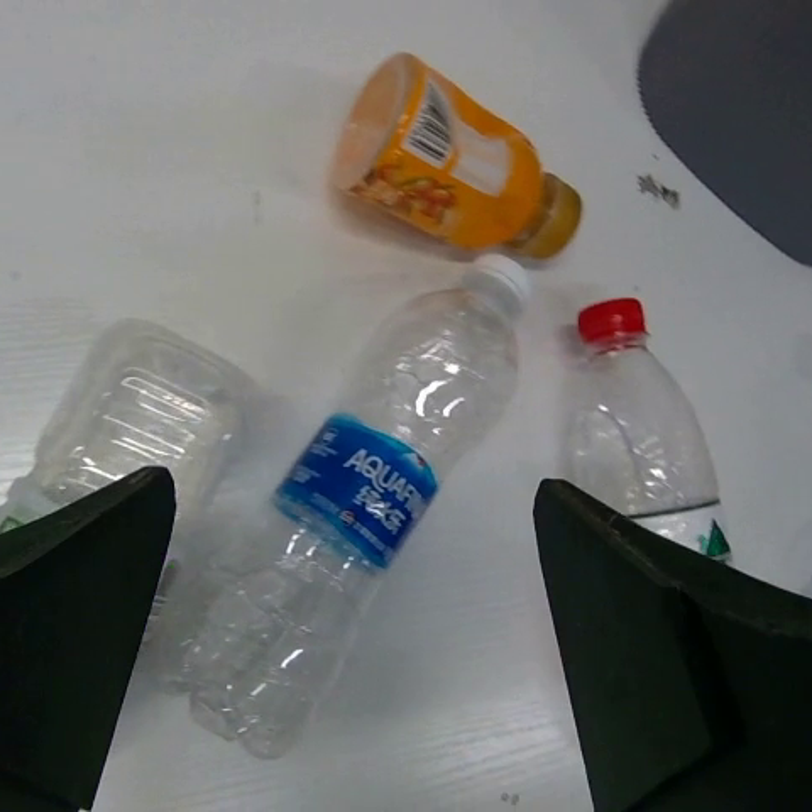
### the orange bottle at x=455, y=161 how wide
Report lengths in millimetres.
58 mm

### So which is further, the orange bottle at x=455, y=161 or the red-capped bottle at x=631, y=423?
the red-capped bottle

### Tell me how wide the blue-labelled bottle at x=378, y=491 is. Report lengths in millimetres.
51 mm

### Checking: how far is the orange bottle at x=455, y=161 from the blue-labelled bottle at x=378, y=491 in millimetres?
139 mm

